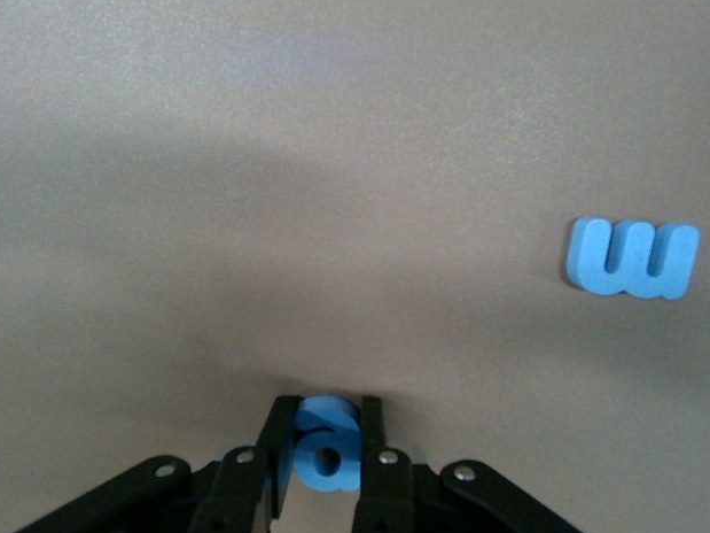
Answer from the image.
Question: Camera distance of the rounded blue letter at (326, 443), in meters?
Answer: Looks like 0.141 m.

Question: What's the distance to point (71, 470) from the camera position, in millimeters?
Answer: The depth is 160 mm.

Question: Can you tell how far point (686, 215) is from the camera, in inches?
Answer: Depth: 5.6 in.

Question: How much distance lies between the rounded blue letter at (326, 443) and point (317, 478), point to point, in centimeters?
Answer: Just about 1.2 cm.

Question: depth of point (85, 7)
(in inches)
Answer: Somewhere near 5.1 in.

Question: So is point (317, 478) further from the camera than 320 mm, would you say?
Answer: no

